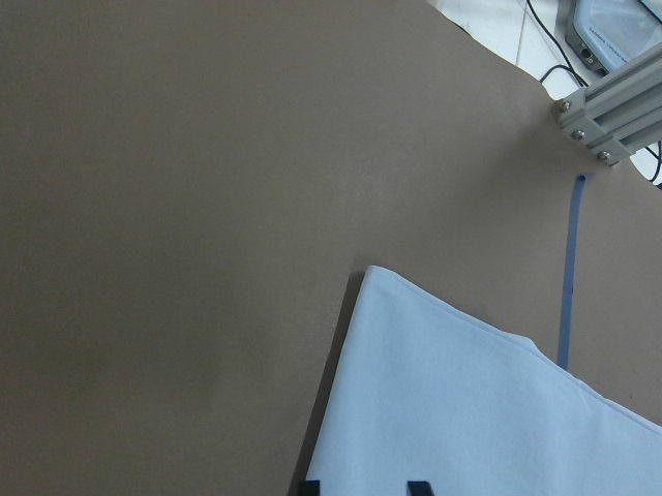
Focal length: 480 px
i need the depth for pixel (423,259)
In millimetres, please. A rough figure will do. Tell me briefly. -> Looks like 287 mm.
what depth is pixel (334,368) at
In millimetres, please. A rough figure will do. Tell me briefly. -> Somewhere near 239 mm.
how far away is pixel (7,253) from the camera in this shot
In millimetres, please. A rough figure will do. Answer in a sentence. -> It's about 187 mm away.
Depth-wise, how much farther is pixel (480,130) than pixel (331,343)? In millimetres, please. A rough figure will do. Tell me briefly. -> Close to 107 mm.
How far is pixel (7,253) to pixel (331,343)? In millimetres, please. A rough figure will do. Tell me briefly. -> 145 mm or so.
